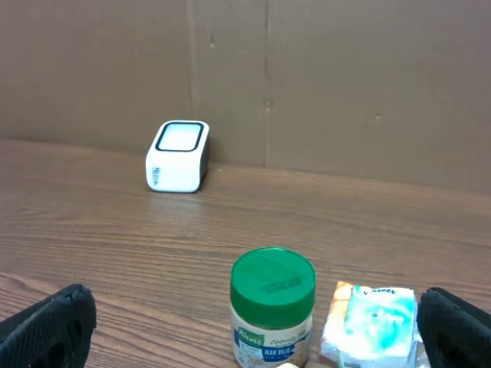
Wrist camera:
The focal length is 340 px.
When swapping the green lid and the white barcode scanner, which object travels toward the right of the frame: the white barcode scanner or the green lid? the white barcode scanner
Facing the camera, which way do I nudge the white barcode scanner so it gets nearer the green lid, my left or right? left
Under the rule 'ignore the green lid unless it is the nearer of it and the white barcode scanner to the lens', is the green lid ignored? no
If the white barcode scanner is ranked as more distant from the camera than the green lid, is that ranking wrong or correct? correct
